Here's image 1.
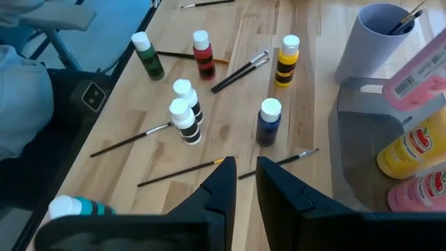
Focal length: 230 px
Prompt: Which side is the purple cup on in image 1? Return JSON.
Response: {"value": "right"}

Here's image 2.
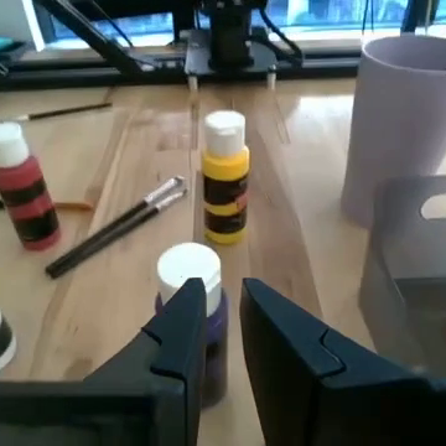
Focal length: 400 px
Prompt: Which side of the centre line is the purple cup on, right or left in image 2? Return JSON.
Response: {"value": "right"}

